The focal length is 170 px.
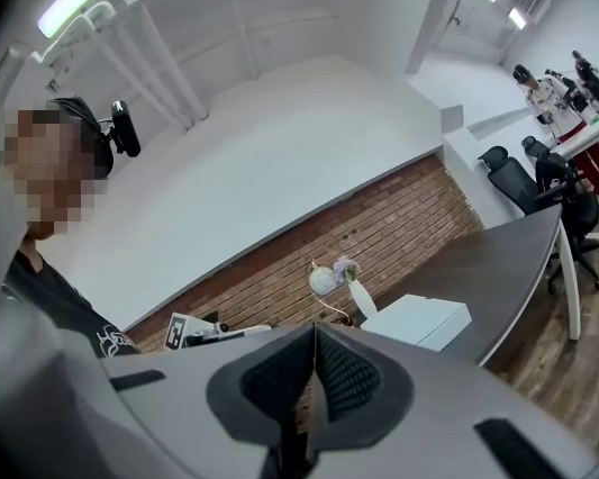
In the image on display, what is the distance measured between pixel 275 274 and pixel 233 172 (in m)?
0.783

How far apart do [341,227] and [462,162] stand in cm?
117.2

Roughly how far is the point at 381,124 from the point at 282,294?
1.486m

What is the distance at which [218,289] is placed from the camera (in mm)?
1125

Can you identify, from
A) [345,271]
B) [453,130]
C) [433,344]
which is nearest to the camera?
[433,344]

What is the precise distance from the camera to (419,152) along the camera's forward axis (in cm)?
102.7

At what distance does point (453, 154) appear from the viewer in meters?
0.986

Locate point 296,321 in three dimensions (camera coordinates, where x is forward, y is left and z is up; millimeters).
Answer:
(1030, 27, -524)

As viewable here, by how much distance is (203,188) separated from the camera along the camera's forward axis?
1147 mm

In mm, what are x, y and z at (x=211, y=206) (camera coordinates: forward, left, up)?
(1108, 609, 228)

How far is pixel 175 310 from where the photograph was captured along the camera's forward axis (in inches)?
43.97

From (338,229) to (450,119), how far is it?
1.382m

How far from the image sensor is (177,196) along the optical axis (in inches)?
45.88

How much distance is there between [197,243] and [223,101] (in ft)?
4.668

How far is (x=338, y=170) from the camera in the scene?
106.2cm

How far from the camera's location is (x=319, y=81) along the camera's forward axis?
128.8 centimetres

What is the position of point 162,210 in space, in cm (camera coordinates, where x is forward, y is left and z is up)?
(115.6, 109.2, 22.5)

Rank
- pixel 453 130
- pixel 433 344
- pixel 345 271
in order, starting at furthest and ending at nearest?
1. pixel 453 130
2. pixel 345 271
3. pixel 433 344

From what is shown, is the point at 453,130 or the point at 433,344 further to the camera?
the point at 453,130

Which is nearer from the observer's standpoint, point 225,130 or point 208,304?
point 208,304

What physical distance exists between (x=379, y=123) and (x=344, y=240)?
995mm

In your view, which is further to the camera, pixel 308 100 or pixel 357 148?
pixel 308 100

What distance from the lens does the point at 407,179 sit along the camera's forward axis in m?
1.142
